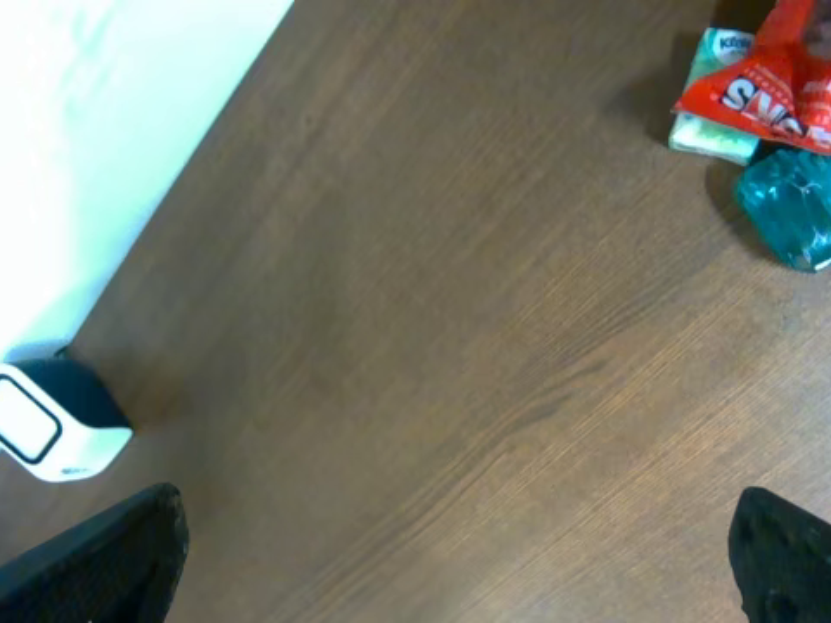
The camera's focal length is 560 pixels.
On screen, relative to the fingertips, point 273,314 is higher.
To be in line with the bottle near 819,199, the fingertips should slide 0.213 m right.
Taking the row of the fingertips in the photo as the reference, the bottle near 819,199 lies above it.
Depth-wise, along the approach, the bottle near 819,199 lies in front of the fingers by 0.256 m.
